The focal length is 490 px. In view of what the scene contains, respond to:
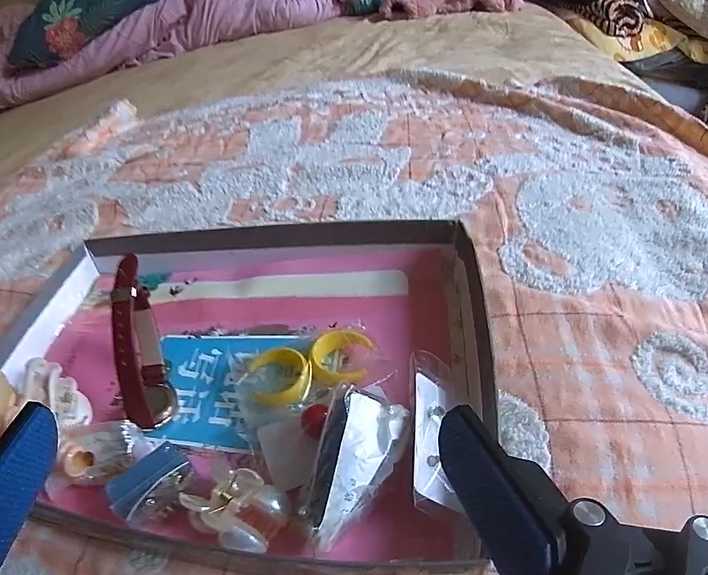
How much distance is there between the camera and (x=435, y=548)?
188 mm

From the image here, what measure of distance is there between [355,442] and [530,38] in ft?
3.358

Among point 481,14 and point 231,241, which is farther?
point 481,14

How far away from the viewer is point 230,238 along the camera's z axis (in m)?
0.347

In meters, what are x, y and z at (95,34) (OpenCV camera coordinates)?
(-0.764, -0.800, 1.193)

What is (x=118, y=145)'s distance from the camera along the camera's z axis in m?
0.651

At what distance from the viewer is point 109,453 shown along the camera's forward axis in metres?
0.214

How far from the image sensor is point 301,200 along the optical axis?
441mm

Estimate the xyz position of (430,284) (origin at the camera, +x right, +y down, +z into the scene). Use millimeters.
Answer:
(53, -2, 327)

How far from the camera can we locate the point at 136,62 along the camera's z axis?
1.294 meters

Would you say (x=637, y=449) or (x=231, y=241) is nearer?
(x=637, y=449)

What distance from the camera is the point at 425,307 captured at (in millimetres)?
311

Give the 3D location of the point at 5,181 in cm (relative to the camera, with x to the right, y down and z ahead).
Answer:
(-56.3, -17.8, 63.0)

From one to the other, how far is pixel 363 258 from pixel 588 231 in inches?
7.38

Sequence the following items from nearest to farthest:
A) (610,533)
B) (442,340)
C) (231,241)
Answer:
1. (610,533)
2. (442,340)
3. (231,241)

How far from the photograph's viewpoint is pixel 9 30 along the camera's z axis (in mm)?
1206

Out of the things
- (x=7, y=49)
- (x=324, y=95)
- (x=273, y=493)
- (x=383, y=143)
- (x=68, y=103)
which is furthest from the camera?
(x=7, y=49)

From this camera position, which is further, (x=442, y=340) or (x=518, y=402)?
(x=442, y=340)

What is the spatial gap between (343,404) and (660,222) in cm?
33.3

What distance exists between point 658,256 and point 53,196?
2.191 feet

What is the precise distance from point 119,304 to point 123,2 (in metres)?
1.416

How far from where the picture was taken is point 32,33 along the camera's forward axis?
109.8cm

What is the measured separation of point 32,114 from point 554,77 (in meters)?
1.282
